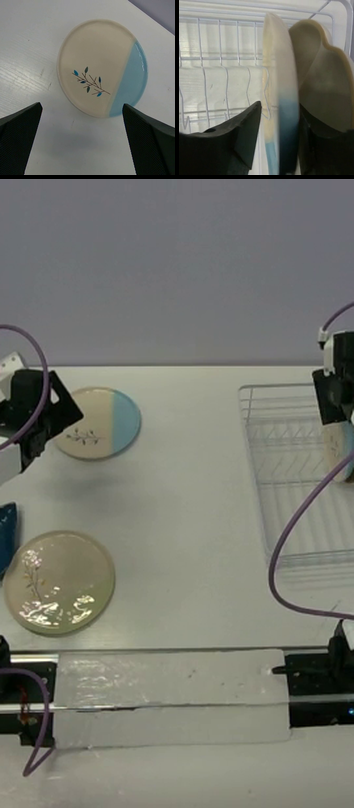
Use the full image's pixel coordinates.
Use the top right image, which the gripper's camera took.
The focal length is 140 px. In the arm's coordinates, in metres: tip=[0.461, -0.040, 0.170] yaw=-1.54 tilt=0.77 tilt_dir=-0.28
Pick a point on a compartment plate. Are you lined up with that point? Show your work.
Compartment plate: at (330, 91)
Spot straight below the gripper: (277, 104)
Error right in the picture: about 0.038 m
Error up in the picture: about 0.019 m
Picture right, in the arm's axes = (cos(yaw), sin(yaw)) = (cos(-1.54), sin(-1.54)) = (0.031, -1.000)
Picture up, in the arm's axes = (-sin(yaw), cos(yaw)) = (1.000, 0.031)
Move = error right * picture right + error up * picture up = 0.038 * (0.031, -1.000) + 0.019 * (1.000, 0.031) = (0.020, -0.037) m
Target = tip + move = (0.461, -0.040) + (0.020, -0.037) = (0.481, -0.077) m
Distance to move = sqrt(0.020^2 + (-0.037)^2) = 0.042 m
Lined up (within 0.02 m)? 0.042 >= 0.02, so no
